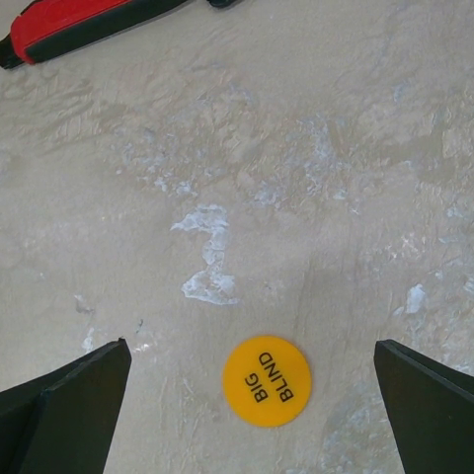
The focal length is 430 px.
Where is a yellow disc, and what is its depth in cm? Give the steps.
Position in the image: (267, 377)
Edge pixels: (266, 336), (266, 427)
Apparent size = 427 - 336 = 91 px
Physical size ≈ 4.8 cm
Distance from the camera = focal length · physical size / apparent size = 430 · 4.8 / 91 = 22.7 cm
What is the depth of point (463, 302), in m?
0.229
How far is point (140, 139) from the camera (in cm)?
26.1
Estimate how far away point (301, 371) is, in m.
0.232
